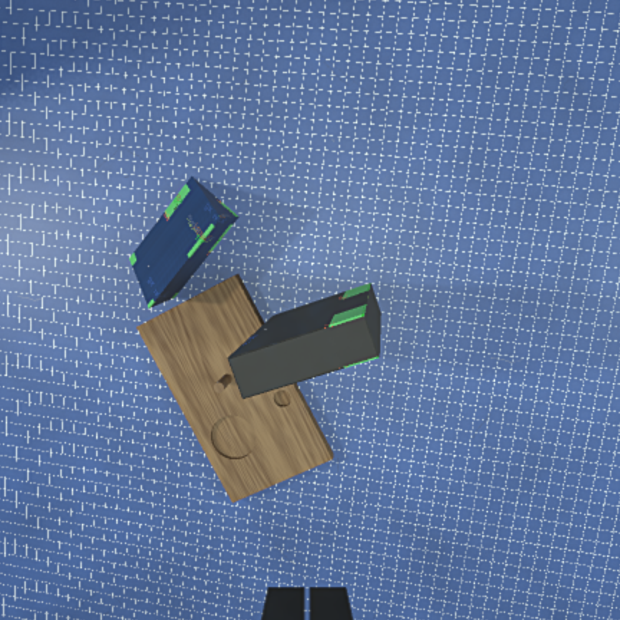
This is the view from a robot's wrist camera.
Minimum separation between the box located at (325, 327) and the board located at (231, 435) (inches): 0.2
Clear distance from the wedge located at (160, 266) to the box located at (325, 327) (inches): 2.2
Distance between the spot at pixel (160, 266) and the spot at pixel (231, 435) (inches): 4.8
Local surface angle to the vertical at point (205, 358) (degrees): 90
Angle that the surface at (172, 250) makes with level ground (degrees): 48
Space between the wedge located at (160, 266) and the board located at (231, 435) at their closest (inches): 0.2
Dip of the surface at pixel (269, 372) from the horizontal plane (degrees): 0
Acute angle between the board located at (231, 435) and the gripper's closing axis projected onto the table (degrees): 62
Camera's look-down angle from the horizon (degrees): 78
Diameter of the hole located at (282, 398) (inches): 0.4
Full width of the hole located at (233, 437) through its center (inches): 1.2
